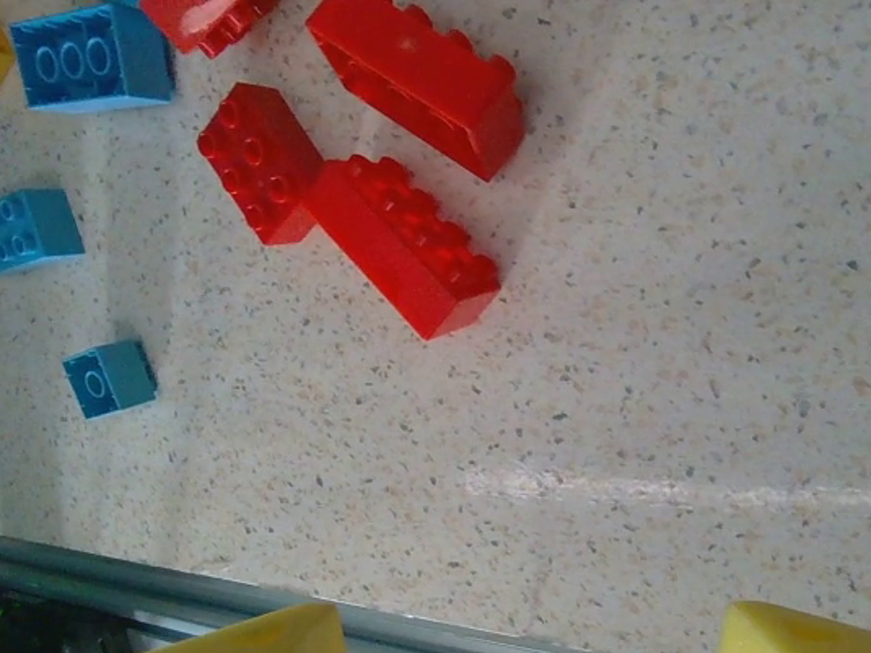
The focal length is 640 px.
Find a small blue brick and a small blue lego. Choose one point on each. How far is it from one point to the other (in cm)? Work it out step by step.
Small blue brick: pixel (111, 375), depth ~ 29.7 cm
Small blue lego: pixel (38, 232), depth ~ 29.4 cm
Gap across the image ~ 7.5 cm
Depth gap = 29.7 - 29.4 = 0.3 cm
Distance = sqrt(gap across the image**2 + depth gap**2) = sqrt(7.5**2 + 0.3**2) = 7.5 cm
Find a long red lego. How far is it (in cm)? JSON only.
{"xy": [422, 77], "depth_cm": 17.8}
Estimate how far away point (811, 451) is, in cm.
19.4
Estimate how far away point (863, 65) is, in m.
0.162
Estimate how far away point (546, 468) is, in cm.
23.6
